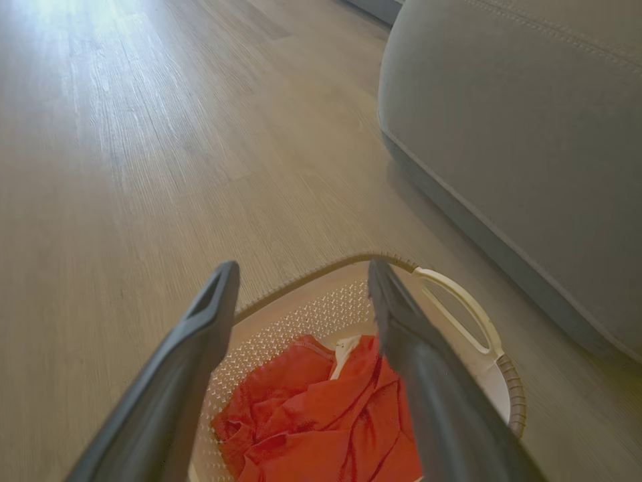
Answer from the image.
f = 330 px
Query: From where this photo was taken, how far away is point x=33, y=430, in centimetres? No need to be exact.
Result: Its depth is about 40 cm.
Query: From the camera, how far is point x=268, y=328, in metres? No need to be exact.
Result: The depth is 0.37 m.
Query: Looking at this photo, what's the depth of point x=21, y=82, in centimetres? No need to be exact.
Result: Point x=21, y=82 sits about 95 cm away.
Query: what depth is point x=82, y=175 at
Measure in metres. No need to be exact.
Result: 0.68 m from the camera.
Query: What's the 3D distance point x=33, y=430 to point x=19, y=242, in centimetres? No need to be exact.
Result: Best guess: 35 cm.
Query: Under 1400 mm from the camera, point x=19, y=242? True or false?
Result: true
